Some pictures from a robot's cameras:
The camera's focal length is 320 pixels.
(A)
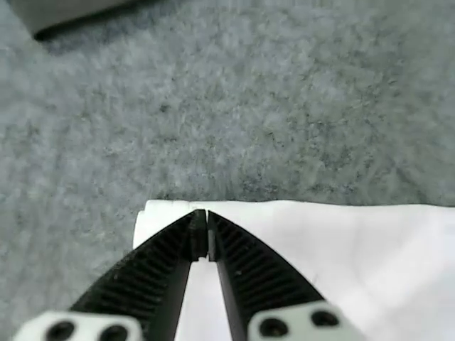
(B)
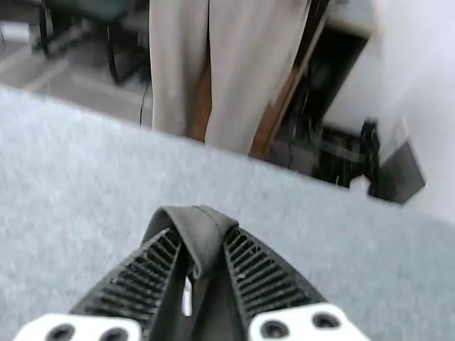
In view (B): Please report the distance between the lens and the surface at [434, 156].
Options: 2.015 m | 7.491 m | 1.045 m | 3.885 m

1.045 m

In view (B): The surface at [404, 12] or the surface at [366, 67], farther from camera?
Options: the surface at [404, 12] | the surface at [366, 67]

the surface at [366, 67]

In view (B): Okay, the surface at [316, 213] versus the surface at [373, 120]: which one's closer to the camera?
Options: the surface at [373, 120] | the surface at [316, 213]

the surface at [316, 213]

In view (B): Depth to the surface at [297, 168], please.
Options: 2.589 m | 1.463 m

1.463 m

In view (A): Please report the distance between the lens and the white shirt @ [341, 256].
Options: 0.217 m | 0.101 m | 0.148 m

0.148 m

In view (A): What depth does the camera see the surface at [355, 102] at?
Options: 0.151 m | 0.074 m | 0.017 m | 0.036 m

0.151 m

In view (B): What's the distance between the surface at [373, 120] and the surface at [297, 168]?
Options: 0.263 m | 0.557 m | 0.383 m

0.383 m

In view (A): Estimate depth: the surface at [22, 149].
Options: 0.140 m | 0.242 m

0.140 m

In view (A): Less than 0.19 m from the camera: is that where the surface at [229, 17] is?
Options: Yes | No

Yes

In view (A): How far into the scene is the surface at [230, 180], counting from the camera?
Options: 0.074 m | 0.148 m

0.148 m

